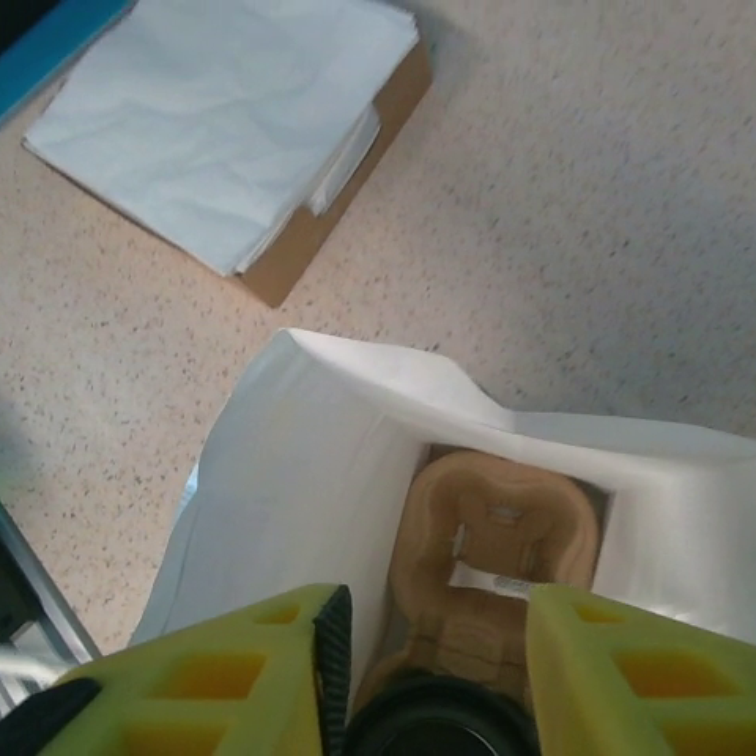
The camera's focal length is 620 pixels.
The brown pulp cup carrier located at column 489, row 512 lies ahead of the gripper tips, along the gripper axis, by 23 cm.
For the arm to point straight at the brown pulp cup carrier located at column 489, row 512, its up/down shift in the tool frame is 16 cm down.
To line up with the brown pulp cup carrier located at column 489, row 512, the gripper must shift right.
